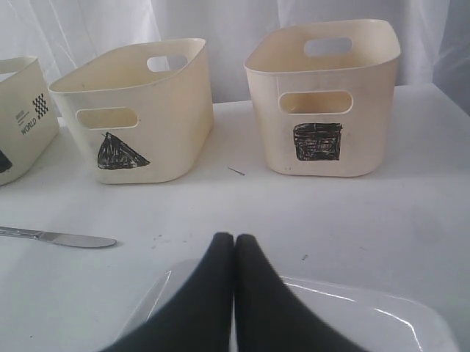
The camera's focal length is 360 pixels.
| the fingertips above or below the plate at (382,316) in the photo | above |
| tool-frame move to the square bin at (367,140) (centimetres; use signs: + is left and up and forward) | [-17.0, -5.7, 33.1] |
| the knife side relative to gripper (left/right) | left |
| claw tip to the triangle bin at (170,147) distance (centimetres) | 41.3 |
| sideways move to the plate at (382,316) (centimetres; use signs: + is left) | -13.0 |
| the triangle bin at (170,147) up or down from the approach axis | down |
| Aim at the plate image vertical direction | down |
